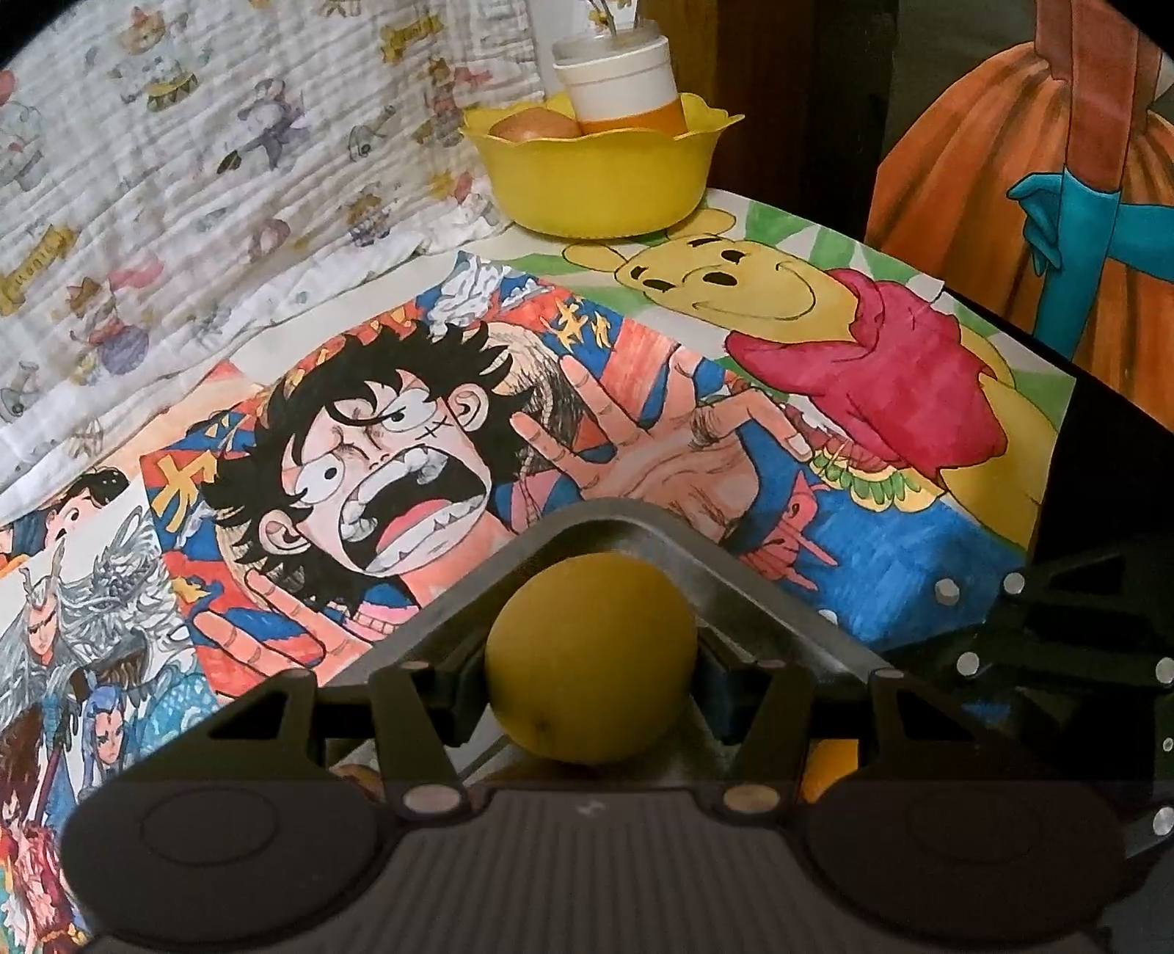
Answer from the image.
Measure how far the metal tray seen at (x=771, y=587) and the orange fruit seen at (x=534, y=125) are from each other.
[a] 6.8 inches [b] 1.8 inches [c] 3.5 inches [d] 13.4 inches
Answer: d
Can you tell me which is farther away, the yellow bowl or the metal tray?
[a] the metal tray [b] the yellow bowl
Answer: b
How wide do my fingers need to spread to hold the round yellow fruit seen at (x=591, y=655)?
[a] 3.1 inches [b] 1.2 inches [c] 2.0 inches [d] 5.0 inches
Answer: c
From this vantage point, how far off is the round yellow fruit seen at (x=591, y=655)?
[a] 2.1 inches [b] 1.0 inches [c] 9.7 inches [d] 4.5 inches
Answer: d
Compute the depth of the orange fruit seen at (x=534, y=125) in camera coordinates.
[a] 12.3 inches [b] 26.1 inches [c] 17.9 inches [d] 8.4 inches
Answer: a
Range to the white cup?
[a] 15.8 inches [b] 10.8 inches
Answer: b
